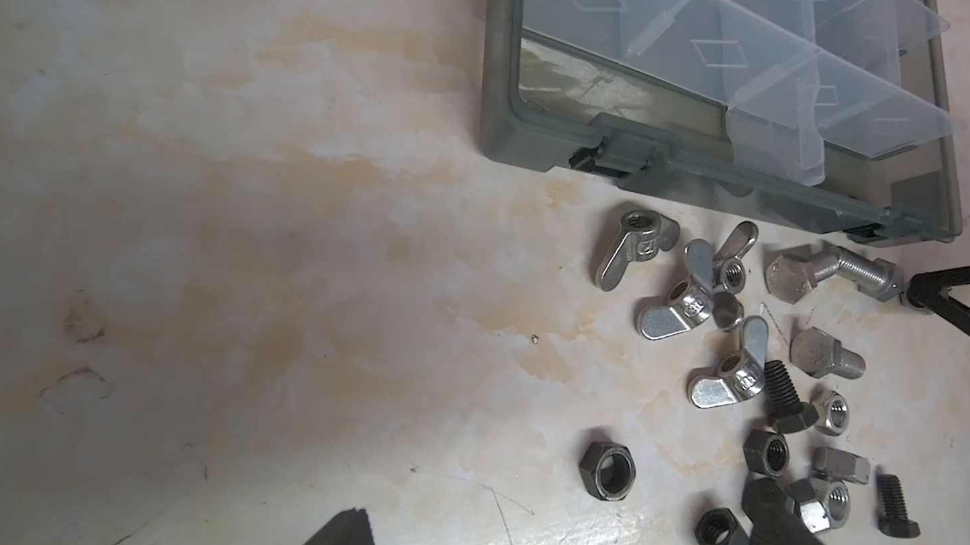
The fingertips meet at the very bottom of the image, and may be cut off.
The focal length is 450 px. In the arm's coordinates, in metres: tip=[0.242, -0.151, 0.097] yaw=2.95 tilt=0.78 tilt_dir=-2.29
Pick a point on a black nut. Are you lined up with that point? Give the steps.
Black nut: pixel (606, 465)
Going straight down, the gripper lands at: (455, 468)
Gap right in the image ≈ 0.066 m
Gap up in the image ≈ -0.005 m
Image right, in the arm's axes = (cos(yaw), sin(yaw)) = (cos(2.95), sin(2.95)) = (-0.982, 0.190)
Image up, in the arm's axes = (-sin(yaw), cos(yaw)) = (-0.190, -0.982)
Move = gap right · image right + gap up · image up = 0.066 · (-0.982, 0.190) + (-0.005) · (-0.190, -0.982) = (-0.064, 0.017) m
Goal = tip + move = (0.242, -0.151) + (-0.064, 0.017) = (0.178, -0.134) m
Length of the move = √((-0.064)² + 0.017²) = 0.066 m
Lined up (within 0.02 m)? 0.066 ≥ 0.02, so no
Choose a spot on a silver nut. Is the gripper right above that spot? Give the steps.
Silver nut: pixel (834, 462)
Going straight down, the gripper lands at: (455, 468)
Gap right in the image ≈ 0.207 m
Gap up in the image ≈ -0.013 m
Image right, in the arm's axes = (cos(yaw), sin(yaw)) = (cos(2.95), sin(2.95)) = (-0.982, 0.190)
Image up, in the arm's axes = (-sin(yaw), cos(yaw)) = (-0.190, -0.982)
Move = gap right · image right + gap up · image up = 0.207 · (-0.982, 0.190) + (-0.013) · (-0.190, -0.982) = (-0.201, 0.052) m
Goal = tip + move = (0.242, -0.151) + (-0.201, 0.052) = (0.041, -0.099) m
Length of the move = √((-0.201)² + 0.052²) = 0.208 m
Lined up (within 0.02 m)? 0.208 ≥ 0.02, so no
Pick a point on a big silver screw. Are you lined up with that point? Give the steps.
Big silver screw: pixel (794, 275)
Going straight down, the gripper lands at: (455, 468)
Gap right in the image ≈ 0.179 m
Gap up in the image ≈ 0.082 m
Image right, in the arm's axes = (cos(yaw), sin(yaw)) = (cos(2.95), sin(2.95)) = (-0.982, 0.190)
Image up, in the arm's axes = (-sin(yaw), cos(yaw)) = (-0.190, -0.982)
Move = gap right · image right + gap up · image up = 0.179 · (-0.982, 0.190) + 0.082 · (-0.190, -0.982) = (-0.191, -0.047) m
Goal = tip + move = (0.242, -0.151) + (-0.191, -0.047) = (0.051, -0.198) m
Length of the move = √((-0.191)² + (-0.047)²) = 0.197 m
Lined up (within 0.02 m)? 0.197 ≥ 0.02, so no
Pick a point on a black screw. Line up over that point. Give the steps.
Black screw: pixel (897, 527)
Going straight down, the gripper lands at: (455, 468)
Gap right in the image ≈ 0.271 m
Gap up in the image ≈ -0.053 m
Image right, in the arm's axes = (cos(yaw), sin(yaw)) = (cos(2.95), sin(2.95)) = (-0.982, 0.190)
Image up, in the arm's axes = (-sin(yaw), cos(yaw)) = (-0.190, -0.982)
Move = gap right · image right + gap up · image up = 0.271 · (-0.982, 0.190) + (-0.053) · (-0.190, -0.982) = (-0.256, 0.104) m
Goal = tip + move = (0.242, -0.151) + (-0.256, 0.104) = (-0.014, -0.047) m
Length of the move = √((-0.256)² + 0.104²) = 0.276 m
Lined up before moving (within 0.02 m)? 0.276 ≥ 0.02, so no
